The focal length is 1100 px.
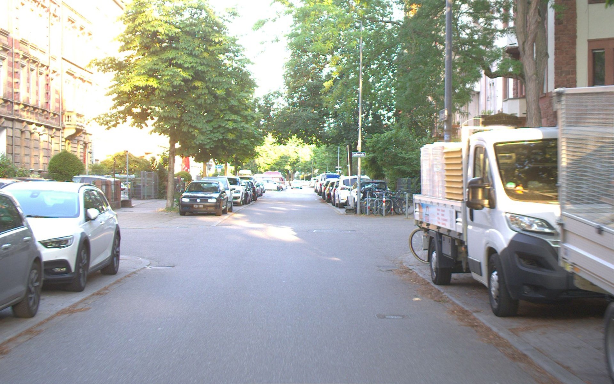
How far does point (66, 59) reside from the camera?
226ft

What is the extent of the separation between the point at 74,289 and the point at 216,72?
105 feet

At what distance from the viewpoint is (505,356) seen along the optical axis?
9.76 meters

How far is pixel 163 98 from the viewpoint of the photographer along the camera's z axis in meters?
45.2

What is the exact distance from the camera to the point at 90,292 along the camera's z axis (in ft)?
49.3

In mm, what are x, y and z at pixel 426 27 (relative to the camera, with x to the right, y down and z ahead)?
(5032, -6625, 45548)

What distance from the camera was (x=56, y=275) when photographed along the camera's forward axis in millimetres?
14417

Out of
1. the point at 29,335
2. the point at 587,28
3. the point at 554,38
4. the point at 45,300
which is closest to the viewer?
the point at 29,335

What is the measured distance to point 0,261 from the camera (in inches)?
403

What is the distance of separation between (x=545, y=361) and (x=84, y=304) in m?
6.49

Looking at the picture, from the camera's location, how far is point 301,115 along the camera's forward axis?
7204cm

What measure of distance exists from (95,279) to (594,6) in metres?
38.5

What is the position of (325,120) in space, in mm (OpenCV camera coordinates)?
(1343, -4450, 73000)

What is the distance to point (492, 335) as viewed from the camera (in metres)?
11.2

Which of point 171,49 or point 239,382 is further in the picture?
point 171,49

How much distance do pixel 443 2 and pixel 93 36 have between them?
37929mm

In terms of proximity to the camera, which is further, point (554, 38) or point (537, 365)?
point (554, 38)

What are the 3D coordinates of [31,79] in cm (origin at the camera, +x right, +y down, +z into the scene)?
(-1481, -583, 5924)

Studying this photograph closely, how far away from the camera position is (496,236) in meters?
12.5

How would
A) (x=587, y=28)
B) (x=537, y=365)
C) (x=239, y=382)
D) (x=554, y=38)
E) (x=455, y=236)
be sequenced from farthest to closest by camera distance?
(x=587, y=28) > (x=554, y=38) > (x=455, y=236) > (x=537, y=365) > (x=239, y=382)

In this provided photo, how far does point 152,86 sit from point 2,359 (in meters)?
38.5

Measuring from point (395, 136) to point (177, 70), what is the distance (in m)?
22.3

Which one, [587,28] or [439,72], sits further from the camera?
[587,28]
